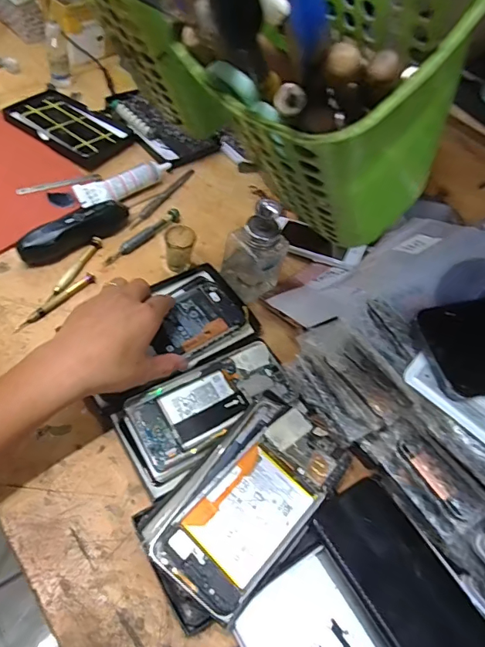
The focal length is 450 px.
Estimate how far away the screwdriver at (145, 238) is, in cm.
56.9
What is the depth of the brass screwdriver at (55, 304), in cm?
50.9
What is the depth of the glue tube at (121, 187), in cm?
60.9
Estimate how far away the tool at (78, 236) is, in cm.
55.5
